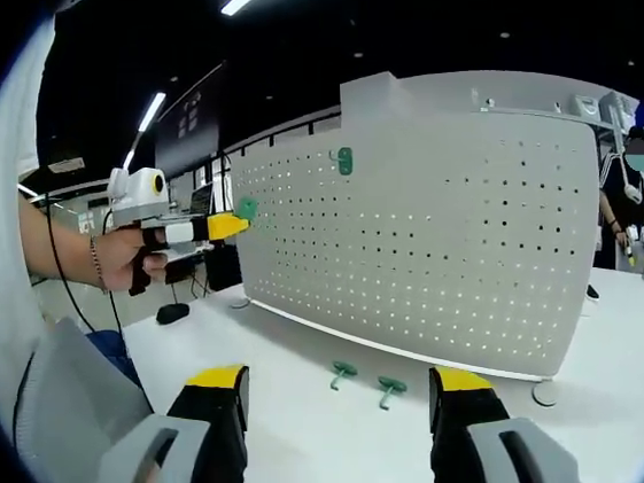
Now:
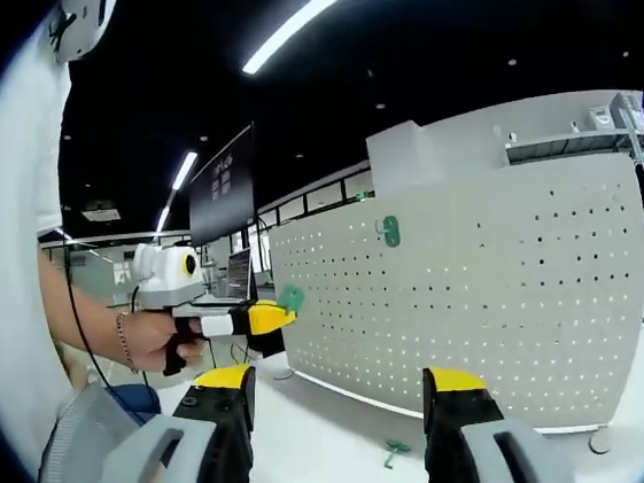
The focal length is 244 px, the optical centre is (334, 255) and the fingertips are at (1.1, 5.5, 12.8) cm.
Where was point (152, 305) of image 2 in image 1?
[123, 222]
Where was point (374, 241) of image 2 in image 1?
[329, 170]
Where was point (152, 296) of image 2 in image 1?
[123, 213]
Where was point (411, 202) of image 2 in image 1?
[368, 135]
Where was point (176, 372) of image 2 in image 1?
[141, 291]
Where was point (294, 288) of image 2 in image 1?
[249, 199]
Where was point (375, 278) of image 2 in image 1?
[328, 209]
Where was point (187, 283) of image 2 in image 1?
[155, 201]
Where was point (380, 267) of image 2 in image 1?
[333, 199]
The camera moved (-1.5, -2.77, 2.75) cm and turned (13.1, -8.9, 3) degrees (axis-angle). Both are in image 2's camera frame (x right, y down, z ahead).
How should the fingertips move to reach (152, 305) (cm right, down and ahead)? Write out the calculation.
Same point in image 1: (123, 222)
Lens distortion: too large to triangulate
Estimated depth ≈ 20.4 cm
Right of the camera ≈ -19.7 cm
Down from the camera ≈ 5.4 cm
Offset = (right, down, depth) - fingertips = (-19.7, 5.4, 20.4) - (1.1, 5.5, 12.8) = (-20.8, -0.1, 7.6) cm
Would closing now pinch that exact spot? no
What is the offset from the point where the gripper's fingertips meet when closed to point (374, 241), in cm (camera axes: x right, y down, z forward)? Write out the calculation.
Same point in image 1: (329, 170)
Lens distortion: too large to triangulate
Estimated depth ≈ 37.5 cm
Right of the camera = (x - centre x) · depth / focal length = (374 - 334) · 37.5 / 244 = 6.1 cm
Down from the camera = (y - centre y) · depth / focal length = (241 - 255) · 37.5 / 244 = -2.2 cm
Offset = (right, down, depth) - fingertips = (6.1, -2.2, 37.5) - (1.1, 5.5, 12.8) = (5.0, -7.7, 24.7) cm
Would closing now pinch that exact spot? no
